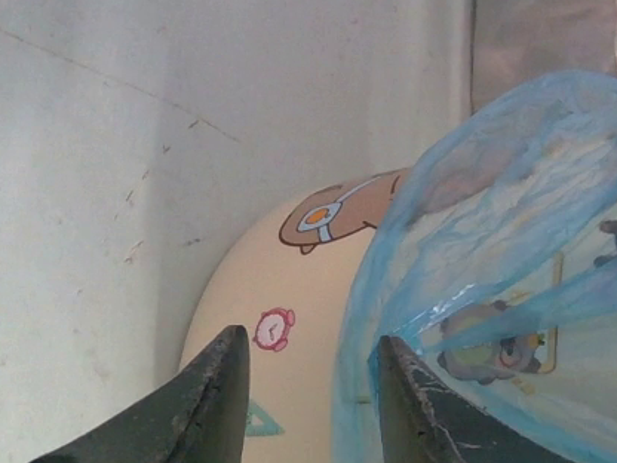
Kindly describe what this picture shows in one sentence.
Two dark gripper fingers are positioned near crumpled, translucent blue plastic and a peach-coloured surface with cartoon prints, beside a scuffed, pale surface.
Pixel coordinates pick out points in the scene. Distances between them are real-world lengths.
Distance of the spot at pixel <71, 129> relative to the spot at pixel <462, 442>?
Looks like 7.0 in.
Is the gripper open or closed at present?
It is open.
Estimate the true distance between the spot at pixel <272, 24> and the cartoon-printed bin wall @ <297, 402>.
Best guess: 7.7 in.
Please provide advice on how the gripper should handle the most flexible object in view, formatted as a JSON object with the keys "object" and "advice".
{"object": "translucent blue plastic", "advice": "Pinch a gathered fold firmly and lift slowly, as the thin material may slip or tear."}
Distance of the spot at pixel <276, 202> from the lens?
I'd say 12.0 in.
